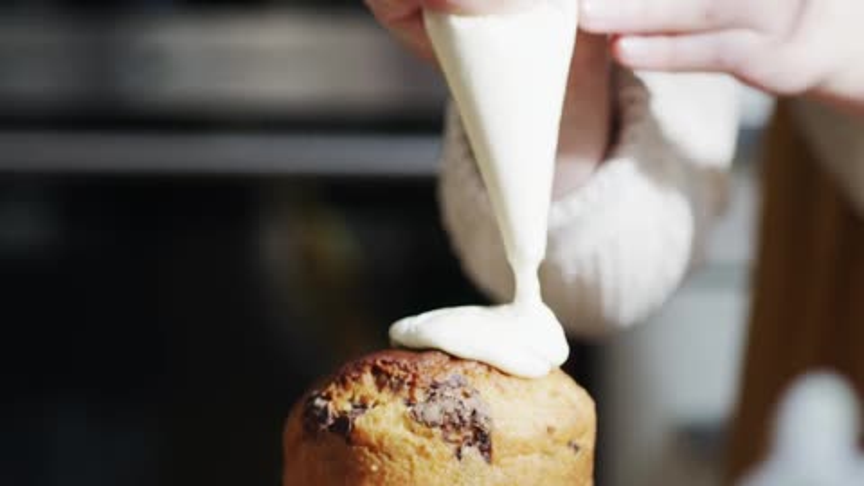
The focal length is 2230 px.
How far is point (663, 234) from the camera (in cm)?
71.1
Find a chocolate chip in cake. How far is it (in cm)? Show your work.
Position in the image: (456, 414)
Opposite edges: (429, 387), (490, 449)
Span in the image = sqrt((490 - 429)^2 + (449 - 387)^2) = 87 px
Real span: about 2.1 cm
Depth = focal length * real span / span in the image = 2230 * 2.1 / 87 = 53.8 cm
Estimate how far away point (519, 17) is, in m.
0.547
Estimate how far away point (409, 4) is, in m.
0.580
